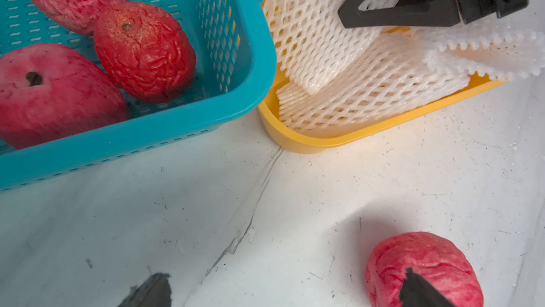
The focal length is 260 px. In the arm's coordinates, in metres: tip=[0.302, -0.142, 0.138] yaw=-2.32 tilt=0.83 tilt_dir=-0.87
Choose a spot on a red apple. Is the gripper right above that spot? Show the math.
Red apple: pixel (49, 97)
Going straight down, the gripper lands at: (272, 264)
Error right in the picture ≈ -0.137 m
Error up in the picture ≈ 0.092 m
Picture right, in the arm's axes = (cos(yaw), sin(yaw)) = (cos(-2.32), sin(-2.32)) = (-0.681, -0.732)
Picture up, in the arm's axes = (-sin(yaw), cos(yaw)) = (0.732, -0.681)
Move = error right × picture right + error up × picture up = -0.137 × (-0.681, -0.732) + 0.092 × (0.732, -0.681) = (0.161, 0.038) m
New position = tip + move = (0.302, -0.142) + (0.161, 0.038) = (0.463, -0.104) m
Distance to move = √(0.161² + 0.038²) = 0.165 m
Lined up (within 0.02 m)? 0.165 ≥ 0.02, so no
